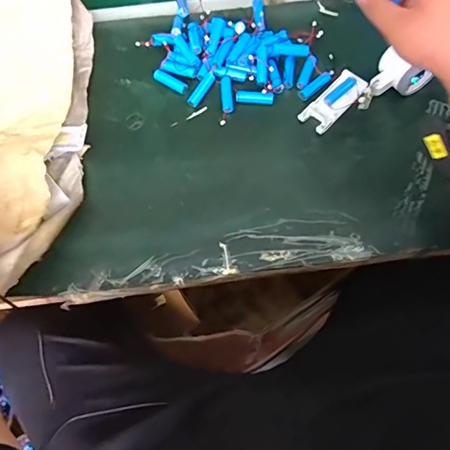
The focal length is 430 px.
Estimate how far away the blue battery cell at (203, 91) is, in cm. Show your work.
Edges: (213, 72), (190, 105)
Actual size ≈ 5.6 cm
Apparent size = sqrt((213 - 190)^2 + (105 - 72)^2) = 40 px
Distance from the camera = focal length * actual size / apparent size = 430 * 5.6 / 40 = 60.2 cm
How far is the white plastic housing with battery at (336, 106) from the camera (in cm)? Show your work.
Edges: (366, 81), (315, 132)
Actual size ≈ 9.5 cm
Apparent size = sqrt((366 - 315)^2 + (132 - 81)^2) = 72 px
Distance from the camera = focal length * actual size / apparent size = 430 * 9.5 / 72 = 56.7 cm
